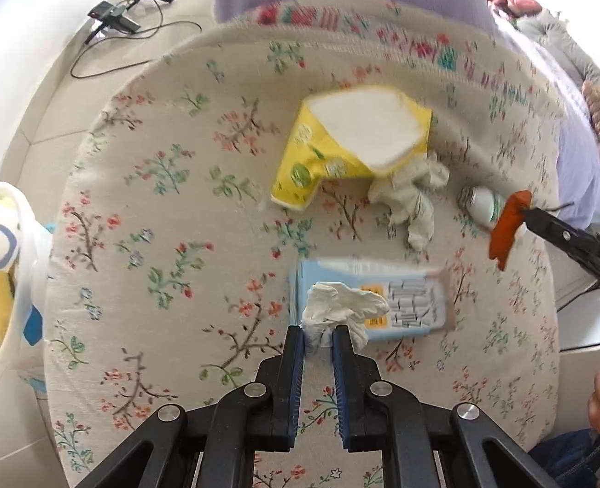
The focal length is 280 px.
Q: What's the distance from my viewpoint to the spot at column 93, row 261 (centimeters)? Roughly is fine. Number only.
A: 16
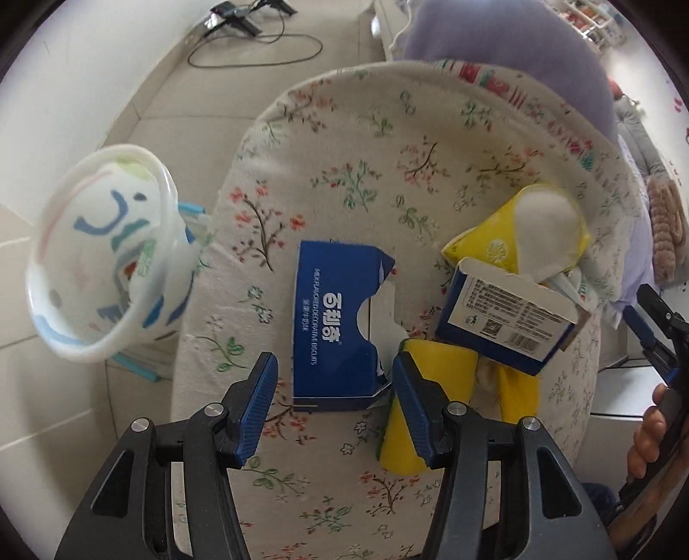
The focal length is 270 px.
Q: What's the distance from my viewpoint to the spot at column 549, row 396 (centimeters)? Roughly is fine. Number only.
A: 24
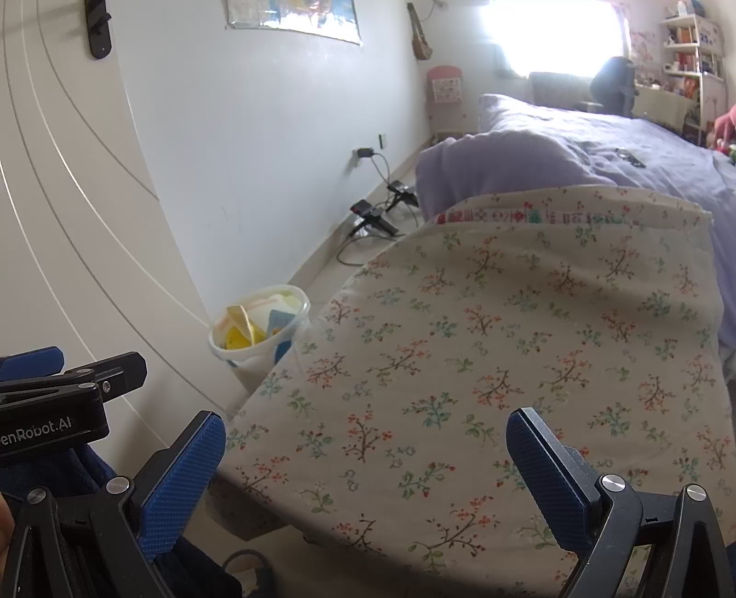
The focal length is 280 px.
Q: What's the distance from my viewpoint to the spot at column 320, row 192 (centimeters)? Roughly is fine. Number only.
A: 122
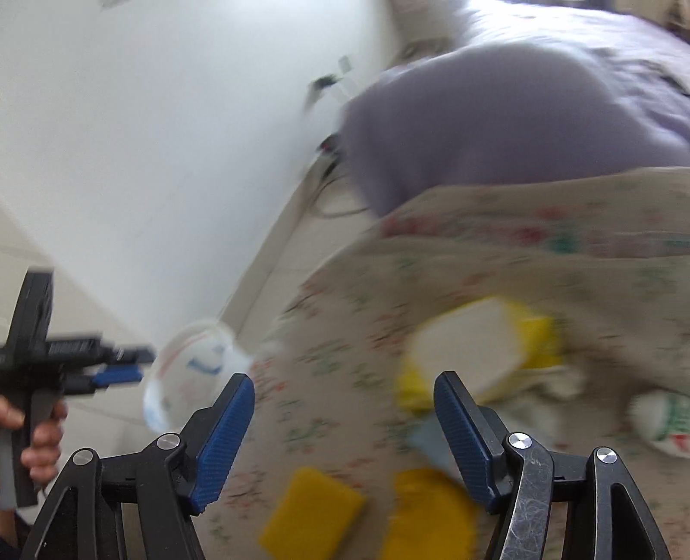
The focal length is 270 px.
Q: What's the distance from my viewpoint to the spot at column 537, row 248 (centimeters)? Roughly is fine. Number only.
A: 19
